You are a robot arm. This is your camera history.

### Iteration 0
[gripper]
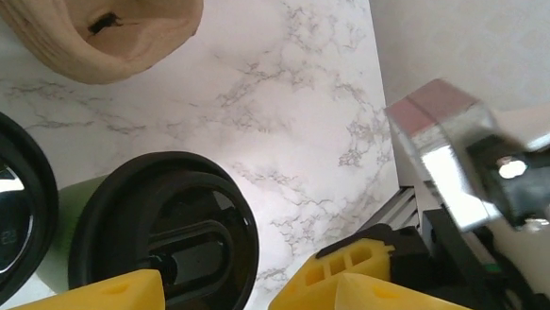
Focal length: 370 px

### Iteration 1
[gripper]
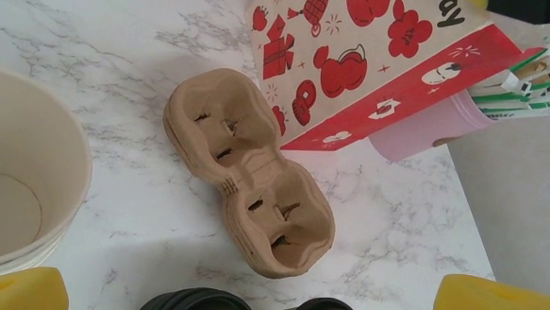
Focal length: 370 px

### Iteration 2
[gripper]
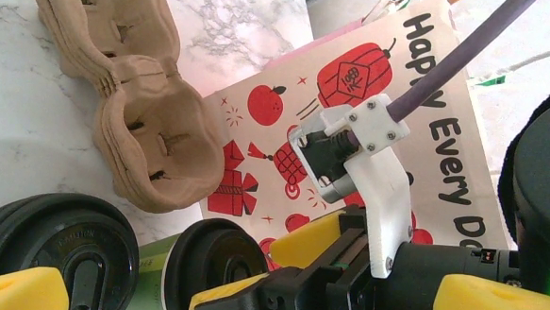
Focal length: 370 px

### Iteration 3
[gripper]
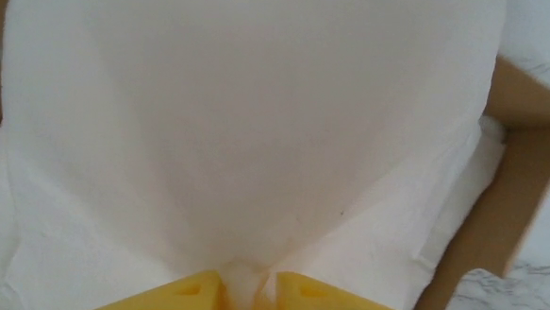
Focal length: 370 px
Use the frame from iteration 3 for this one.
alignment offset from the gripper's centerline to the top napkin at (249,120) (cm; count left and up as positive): (0.1, 3.3)
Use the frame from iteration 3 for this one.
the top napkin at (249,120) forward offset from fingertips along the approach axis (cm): 3.5
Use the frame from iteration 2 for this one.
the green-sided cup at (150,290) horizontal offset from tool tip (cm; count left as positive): 6.3
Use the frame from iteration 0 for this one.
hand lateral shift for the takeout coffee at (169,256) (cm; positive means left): 3.1
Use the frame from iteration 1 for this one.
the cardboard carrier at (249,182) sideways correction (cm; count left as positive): 0.4
